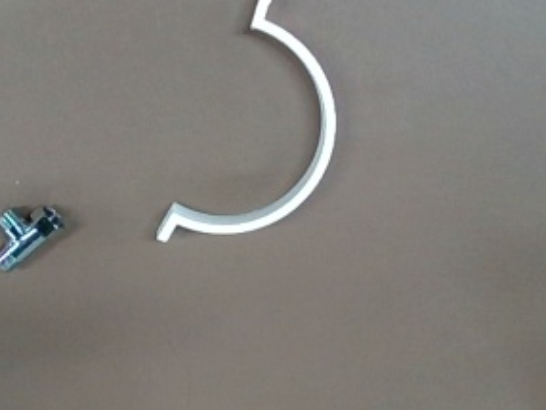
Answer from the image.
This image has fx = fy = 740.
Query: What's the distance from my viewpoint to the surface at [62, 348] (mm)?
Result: 575 millimeters
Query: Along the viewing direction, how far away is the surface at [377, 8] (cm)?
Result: 54.5 centimeters
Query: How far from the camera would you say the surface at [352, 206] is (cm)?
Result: 57.3 centimeters
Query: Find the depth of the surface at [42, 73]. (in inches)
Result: 20.9 inches
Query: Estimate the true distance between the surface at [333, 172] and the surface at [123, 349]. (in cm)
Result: 21.5 centimeters
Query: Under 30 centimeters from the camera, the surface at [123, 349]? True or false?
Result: false
